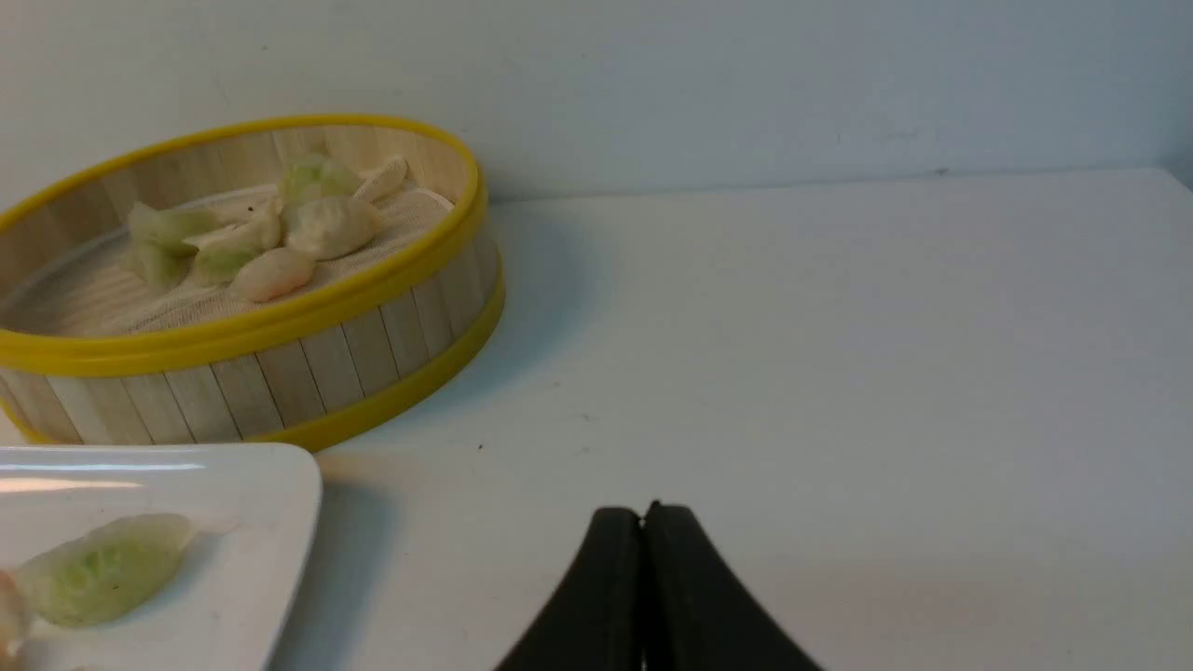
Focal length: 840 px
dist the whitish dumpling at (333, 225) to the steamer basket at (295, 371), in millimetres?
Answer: 134
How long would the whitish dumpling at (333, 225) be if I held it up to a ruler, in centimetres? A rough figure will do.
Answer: 5
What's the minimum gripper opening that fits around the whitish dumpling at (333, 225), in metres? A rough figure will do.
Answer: 0.03
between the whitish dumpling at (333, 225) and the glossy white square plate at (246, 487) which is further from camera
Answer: whitish dumpling
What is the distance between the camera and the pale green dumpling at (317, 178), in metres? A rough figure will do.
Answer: 0.53
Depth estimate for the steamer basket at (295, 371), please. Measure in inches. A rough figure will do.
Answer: 14
